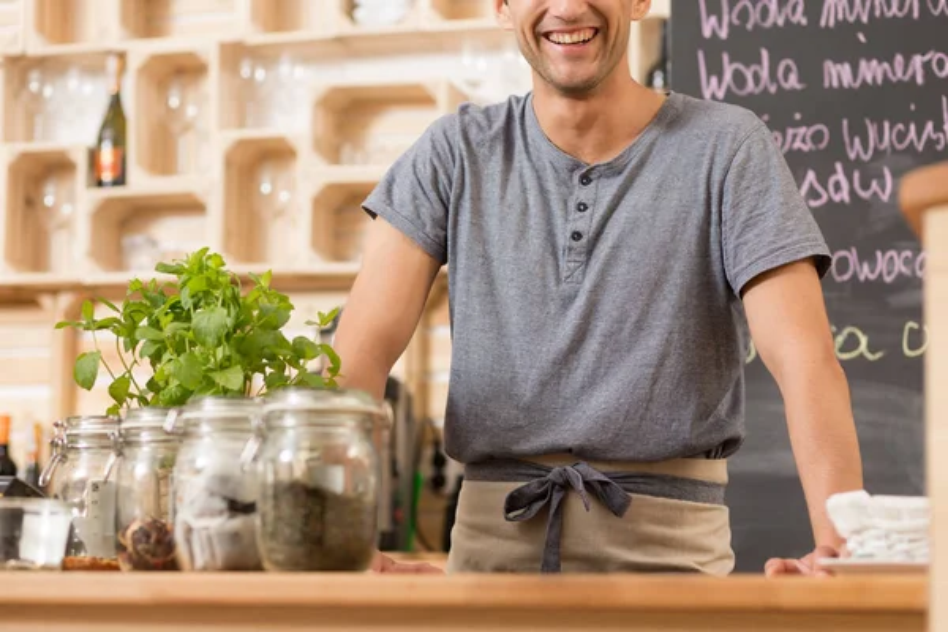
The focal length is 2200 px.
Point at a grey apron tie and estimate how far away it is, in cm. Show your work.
Pixel: (582, 482)
Edge pixels: (468, 479), (724, 489)
Apparent size = √((724 - 468)² + (489 - 479)²) = 256 px
True size ≈ 33.1 cm
Depth = focal length · true size / apparent size = 2200 · 33.1 / 256 = 284.5 cm
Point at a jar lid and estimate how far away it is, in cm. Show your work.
Pixel: (323, 402)
Edge pixels: (264, 398), (384, 410)
Apparent size = √((384 - 264)² + (410 - 398)²) = 121 px
True size ≈ 11.7 cm
Depth = focal length · true size / apparent size = 2200 · 11.7 / 121 = 212.7 cm
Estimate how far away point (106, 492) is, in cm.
241.7
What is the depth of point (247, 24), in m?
4.872
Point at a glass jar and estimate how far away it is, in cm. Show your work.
Pixel: (318, 479)
Edge pixels: (315, 569), (323, 389)
Apparent size = √((323 - 315)² + (569 - 389)²) = 180 px
True size ≈ 17.4 cm
Depth = focal length · true size / apparent size = 2200 · 17.4 / 180 = 212.7 cm
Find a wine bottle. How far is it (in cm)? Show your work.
Pixel: (112, 133)
Edge pixels: (108, 185), (117, 56)
Apparent size = √((117 - 108)² + (185 - 56)²) = 129 px
True size ≈ 29.4 cm
Depth = focal length · true size / apparent size = 2200 · 29.4 / 129 = 501.4 cm
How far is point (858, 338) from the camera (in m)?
4.215
